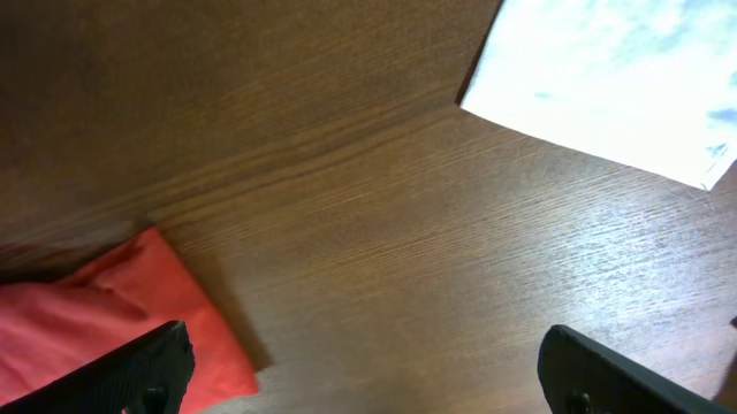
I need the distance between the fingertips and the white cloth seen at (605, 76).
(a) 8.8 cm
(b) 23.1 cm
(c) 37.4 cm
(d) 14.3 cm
b
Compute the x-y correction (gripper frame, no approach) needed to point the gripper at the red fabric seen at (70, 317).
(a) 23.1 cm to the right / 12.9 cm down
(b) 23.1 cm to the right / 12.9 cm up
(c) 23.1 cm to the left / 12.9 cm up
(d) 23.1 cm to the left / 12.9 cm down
d
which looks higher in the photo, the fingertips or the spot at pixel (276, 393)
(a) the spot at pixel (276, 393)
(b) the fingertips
b
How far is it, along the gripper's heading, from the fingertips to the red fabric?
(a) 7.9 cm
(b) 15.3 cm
b
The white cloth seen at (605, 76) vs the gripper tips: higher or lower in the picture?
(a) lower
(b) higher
b
